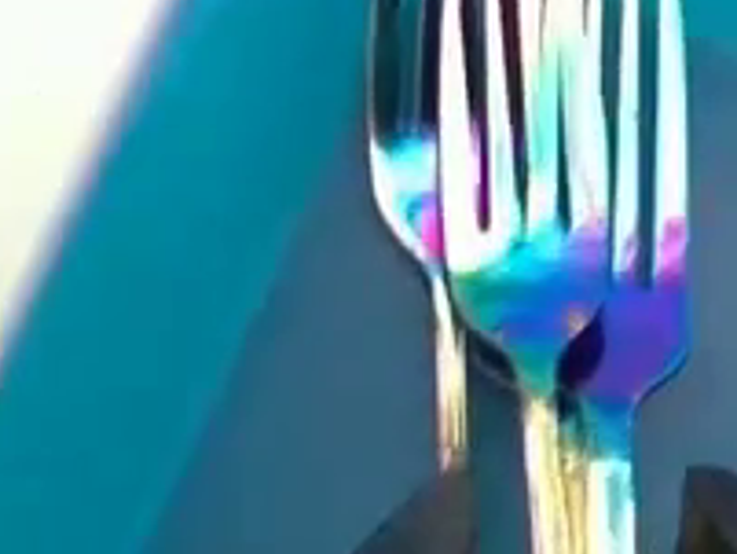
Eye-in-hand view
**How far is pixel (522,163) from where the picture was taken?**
18.0 cm.

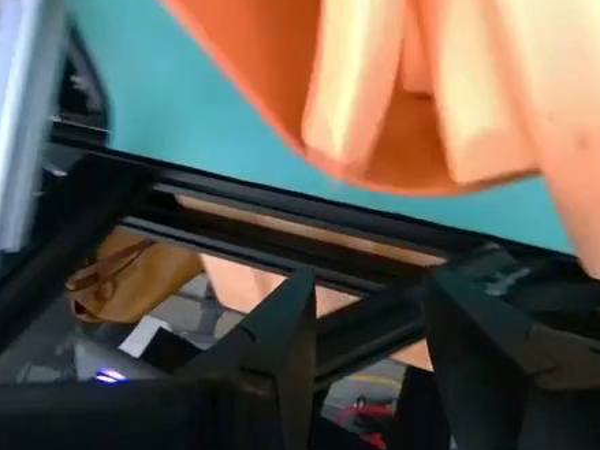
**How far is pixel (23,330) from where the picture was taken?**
21.6 cm.

